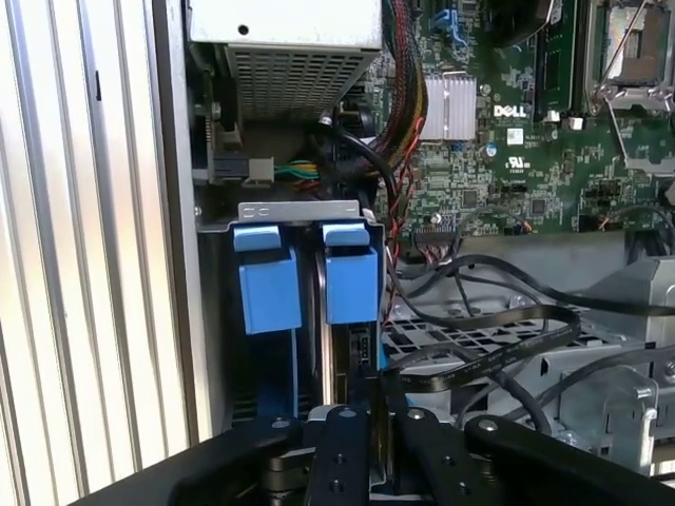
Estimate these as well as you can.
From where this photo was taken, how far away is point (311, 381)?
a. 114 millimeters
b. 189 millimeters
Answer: b
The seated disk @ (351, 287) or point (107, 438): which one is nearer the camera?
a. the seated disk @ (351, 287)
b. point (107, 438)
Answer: a
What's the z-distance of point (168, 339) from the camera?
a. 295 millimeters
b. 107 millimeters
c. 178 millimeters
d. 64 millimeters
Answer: a
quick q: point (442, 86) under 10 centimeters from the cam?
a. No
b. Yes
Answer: a
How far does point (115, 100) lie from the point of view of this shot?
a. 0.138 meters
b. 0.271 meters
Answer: b
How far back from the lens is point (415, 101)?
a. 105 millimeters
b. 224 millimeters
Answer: b
